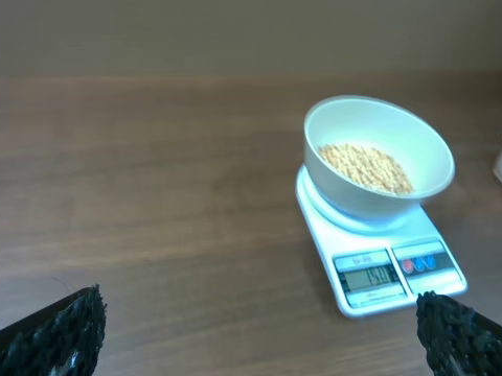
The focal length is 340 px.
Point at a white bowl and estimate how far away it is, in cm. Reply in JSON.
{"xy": [360, 120], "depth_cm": 44.0}
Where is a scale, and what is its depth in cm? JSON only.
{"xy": [388, 260], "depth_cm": 37.0}
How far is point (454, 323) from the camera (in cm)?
8.3
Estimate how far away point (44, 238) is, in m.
0.355
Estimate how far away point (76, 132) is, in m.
0.472
